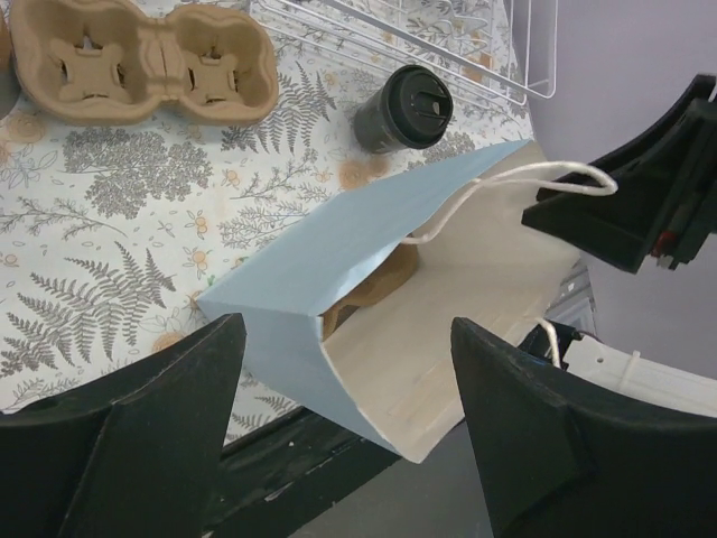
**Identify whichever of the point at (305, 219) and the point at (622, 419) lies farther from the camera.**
point at (305, 219)

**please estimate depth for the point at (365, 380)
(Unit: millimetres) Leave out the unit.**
363

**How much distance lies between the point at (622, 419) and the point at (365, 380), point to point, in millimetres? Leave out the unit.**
308

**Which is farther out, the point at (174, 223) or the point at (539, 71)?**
point at (539, 71)

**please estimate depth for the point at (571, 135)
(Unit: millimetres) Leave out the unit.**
723

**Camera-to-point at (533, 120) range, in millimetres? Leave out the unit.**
768

